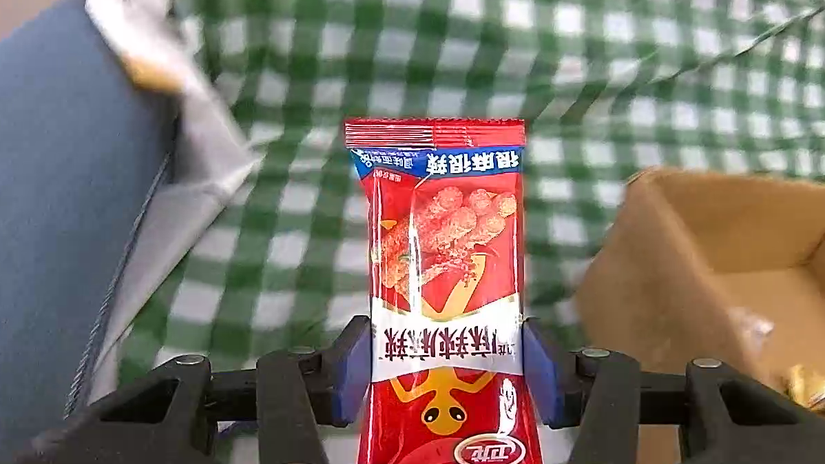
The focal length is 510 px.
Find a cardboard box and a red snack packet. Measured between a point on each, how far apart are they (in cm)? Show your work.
Cardboard box: at (806, 256), depth ~ 43.4 cm
Red snack packet: at (450, 402), depth ~ 14.1 cm
Gap in the image plane ~ 36.8 cm
Depth gap = 43.4 - 14.1 = 29.3 cm
Straight-line distance = sqrt(gap in the image plane**2 + depth gap**2) = sqrt(36.8**2 + 29.3**2) = 47.0 cm
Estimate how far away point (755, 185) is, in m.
0.357
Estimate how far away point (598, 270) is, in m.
0.371
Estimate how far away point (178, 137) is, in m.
0.425
